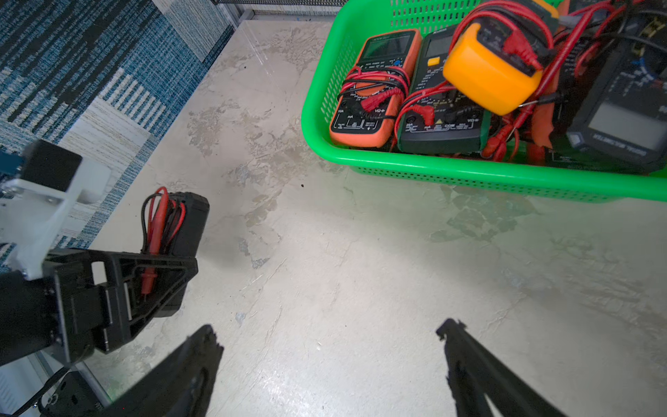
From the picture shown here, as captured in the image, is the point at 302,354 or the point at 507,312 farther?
the point at 302,354

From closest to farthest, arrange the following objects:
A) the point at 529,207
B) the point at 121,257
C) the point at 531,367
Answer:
the point at 121,257
the point at 531,367
the point at 529,207

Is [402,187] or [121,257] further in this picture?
[402,187]

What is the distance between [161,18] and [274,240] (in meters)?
0.532

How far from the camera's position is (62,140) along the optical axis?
430 millimetres

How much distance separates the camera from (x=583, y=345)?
216 millimetres

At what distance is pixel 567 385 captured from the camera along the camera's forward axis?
0.690 ft

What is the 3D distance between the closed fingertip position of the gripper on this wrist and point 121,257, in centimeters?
17.7

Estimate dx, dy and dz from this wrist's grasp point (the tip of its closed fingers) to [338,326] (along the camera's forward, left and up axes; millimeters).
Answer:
(186, -11, -83)

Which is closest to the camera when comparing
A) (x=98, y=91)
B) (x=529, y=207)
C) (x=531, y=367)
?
(x=531, y=367)

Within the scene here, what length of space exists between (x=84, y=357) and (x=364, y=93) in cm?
34.1

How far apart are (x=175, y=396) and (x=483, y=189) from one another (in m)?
0.330

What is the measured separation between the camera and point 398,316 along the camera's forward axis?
0.267 meters

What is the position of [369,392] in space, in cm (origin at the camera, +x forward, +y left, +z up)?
(25.0, -4.4, -18.5)

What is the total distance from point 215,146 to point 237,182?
105mm

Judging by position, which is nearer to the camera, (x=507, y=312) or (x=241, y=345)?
(x=507, y=312)

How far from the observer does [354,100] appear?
29.4 cm

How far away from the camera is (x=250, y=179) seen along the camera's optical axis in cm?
40.3

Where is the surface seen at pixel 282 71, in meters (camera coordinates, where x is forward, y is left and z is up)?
(0.478, 0.094, 0.258)

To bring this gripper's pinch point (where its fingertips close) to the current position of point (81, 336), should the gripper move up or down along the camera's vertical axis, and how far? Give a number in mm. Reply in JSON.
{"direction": "down", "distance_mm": 34}

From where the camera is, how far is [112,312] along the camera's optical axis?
16.9 centimetres

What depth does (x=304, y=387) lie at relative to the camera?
0.269 meters

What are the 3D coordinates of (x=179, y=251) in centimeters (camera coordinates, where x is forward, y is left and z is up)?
(23.1, 14.8, -4.0)

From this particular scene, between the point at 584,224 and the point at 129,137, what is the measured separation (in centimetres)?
77.8

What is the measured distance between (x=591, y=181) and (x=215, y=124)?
0.546 m

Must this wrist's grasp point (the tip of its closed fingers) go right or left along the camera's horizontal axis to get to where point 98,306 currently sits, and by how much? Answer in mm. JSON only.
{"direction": "left", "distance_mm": 169}

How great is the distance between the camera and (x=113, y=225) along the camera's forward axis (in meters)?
0.458
